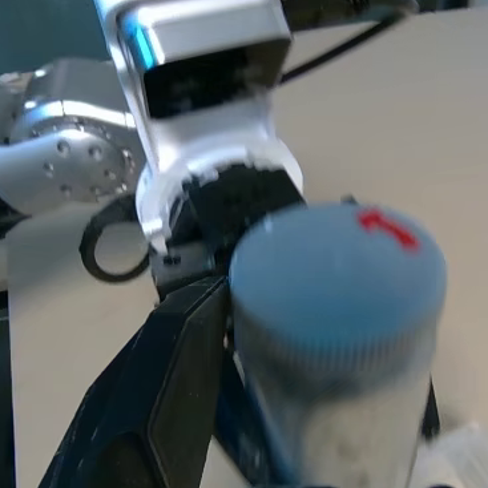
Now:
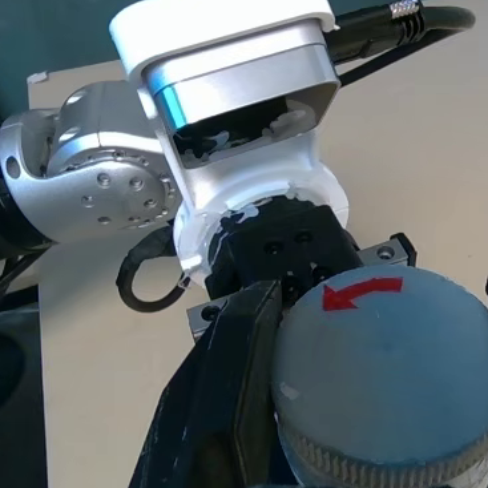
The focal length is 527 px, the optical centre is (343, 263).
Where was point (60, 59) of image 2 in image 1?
[29, 66]
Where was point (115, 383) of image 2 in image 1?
[82, 360]
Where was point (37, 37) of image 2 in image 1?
[6, 44]
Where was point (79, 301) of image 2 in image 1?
[47, 283]
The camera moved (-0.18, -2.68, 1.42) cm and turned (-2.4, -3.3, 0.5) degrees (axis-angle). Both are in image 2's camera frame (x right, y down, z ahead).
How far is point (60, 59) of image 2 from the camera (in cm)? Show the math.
Same point in image 1: (29, 66)
Lens distortion: small
Corrected for the turn = (29, 66) rotated by (2.4, 3.3, -0.5) degrees = (62, 50)
Parallax in y = 50 − 59 = -9 px, too small to triangulate
Depth by eye ≈ 126.7 cm
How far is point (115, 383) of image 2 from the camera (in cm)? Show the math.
Same point in image 1: (82, 360)
Lens distortion: small
Corrected for the turn = (82, 360) rotated by (2.4, 3.3, -0.5) degrees = (121, 337)
Parallax in y = 337 − 383 = -46 px
Pixels from centre = 337 − 263 = 74 px
Depth = (focal length × move down − pixels from centre × move ahead) ÷ parallax = (527 × (-2.68) − 74 × 1.42) ÷ (-46) = (-1412.36 − 105.08) ÷ (-46) = -1517.44 ÷ (-46) = 33.0 cm
